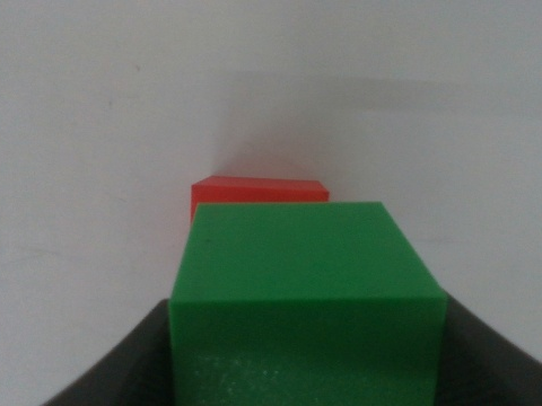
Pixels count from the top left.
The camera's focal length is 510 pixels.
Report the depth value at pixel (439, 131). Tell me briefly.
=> About 0.232 meters from the camera.
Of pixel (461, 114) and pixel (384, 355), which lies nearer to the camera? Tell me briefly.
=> Closer: pixel (384, 355)
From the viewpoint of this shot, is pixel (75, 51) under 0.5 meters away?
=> yes
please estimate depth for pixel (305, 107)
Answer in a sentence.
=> Pixel (305, 107) sits about 0.231 meters away.
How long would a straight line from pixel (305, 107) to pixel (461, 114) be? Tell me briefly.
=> 0.072 meters
